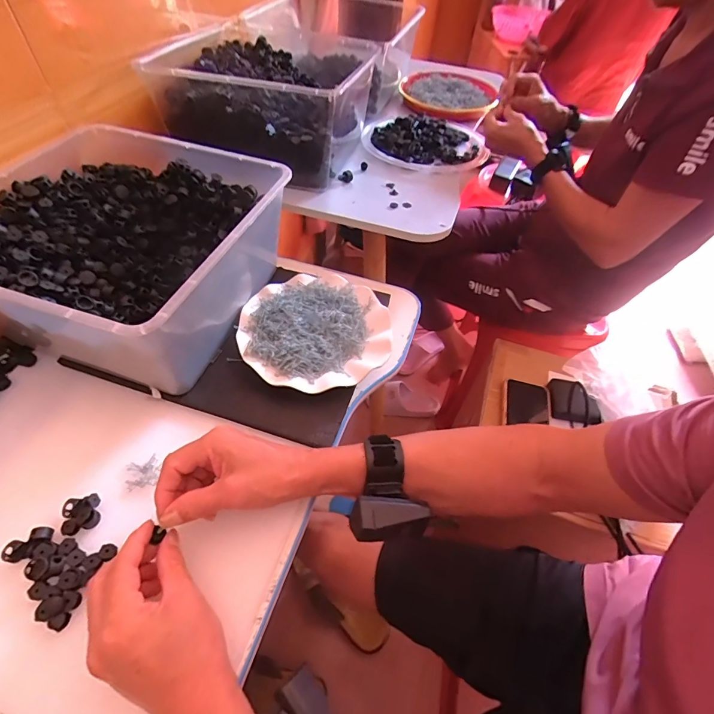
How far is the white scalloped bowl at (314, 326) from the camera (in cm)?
50.4
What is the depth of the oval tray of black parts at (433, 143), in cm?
76.8
